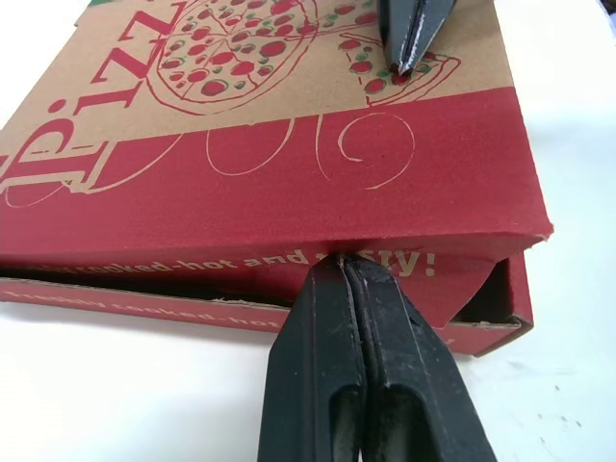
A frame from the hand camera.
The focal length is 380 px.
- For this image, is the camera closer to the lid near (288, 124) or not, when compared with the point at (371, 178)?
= No
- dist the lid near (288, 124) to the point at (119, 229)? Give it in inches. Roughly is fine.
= 2
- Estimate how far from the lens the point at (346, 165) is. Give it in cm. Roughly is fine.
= 10
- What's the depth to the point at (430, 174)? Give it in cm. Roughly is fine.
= 9
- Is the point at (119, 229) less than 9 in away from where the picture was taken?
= Yes
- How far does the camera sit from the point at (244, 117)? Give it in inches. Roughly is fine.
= 5
